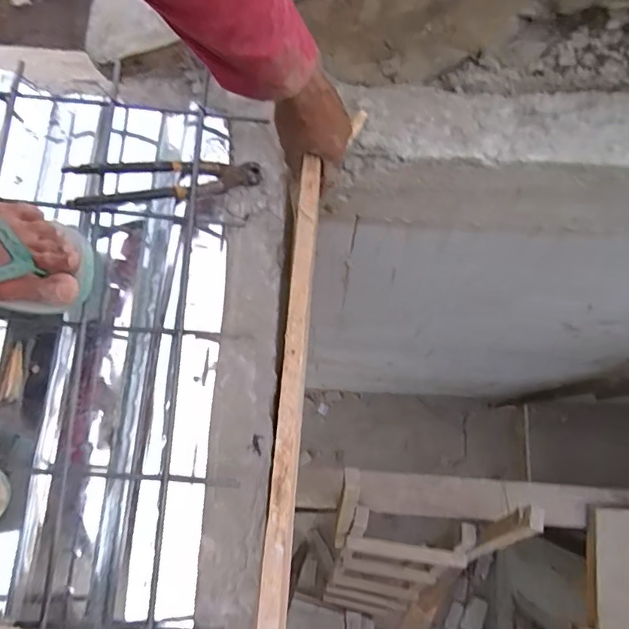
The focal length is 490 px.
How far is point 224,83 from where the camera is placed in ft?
1.534

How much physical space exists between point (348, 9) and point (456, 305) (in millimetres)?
836

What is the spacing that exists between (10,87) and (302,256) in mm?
431

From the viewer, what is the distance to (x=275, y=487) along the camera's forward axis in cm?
46.7

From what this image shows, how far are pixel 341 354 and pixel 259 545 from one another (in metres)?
1.518

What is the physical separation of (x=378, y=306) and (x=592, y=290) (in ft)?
1.683

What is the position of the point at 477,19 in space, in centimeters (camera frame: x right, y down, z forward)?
(18.4, -33.3, 54.8)

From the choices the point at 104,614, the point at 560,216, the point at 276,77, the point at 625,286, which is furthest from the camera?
the point at 625,286

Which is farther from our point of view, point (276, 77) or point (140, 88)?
point (140, 88)

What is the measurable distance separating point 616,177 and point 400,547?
1190 mm

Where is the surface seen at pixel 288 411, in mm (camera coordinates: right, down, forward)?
(-26, 97, 486)

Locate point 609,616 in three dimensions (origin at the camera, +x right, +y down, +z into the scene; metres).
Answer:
(0.845, 0.864, 1.389)

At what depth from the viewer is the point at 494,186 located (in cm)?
67.2

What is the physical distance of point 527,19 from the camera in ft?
1.758

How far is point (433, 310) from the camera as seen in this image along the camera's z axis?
1291 mm

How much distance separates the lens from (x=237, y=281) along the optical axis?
593mm

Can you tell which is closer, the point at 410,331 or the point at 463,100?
the point at 463,100

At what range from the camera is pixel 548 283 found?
1.054m

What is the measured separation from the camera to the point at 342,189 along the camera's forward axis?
2.330 ft

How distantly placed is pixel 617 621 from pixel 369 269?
126.1 centimetres

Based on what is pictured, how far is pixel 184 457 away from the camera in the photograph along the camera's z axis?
0.523m

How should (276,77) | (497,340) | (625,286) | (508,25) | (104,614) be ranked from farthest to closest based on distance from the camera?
(497,340)
(625,286)
(508,25)
(104,614)
(276,77)

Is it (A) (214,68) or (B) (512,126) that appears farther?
(B) (512,126)
